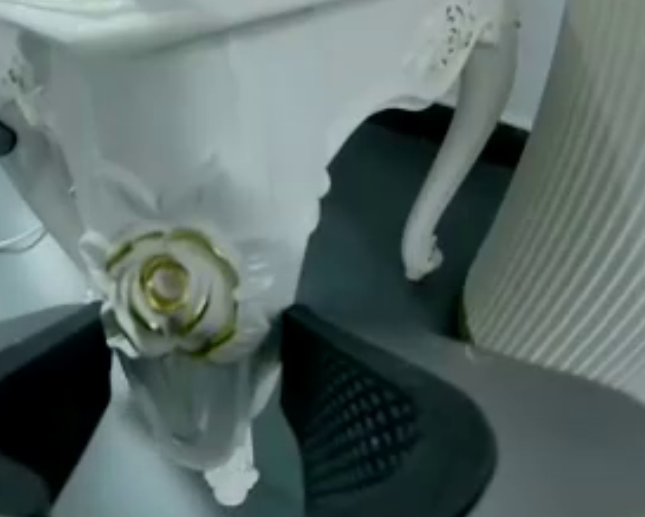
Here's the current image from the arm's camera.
sensor-to-spot at 511,114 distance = 661 mm
lens-to-spot at 3,265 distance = 426 mm
the spot at 452,279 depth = 551 mm
3D distance between the spot at 452,279 and the spot at 511,114 = 359 mm
distance camera to the spot at 34,253 = 454 mm
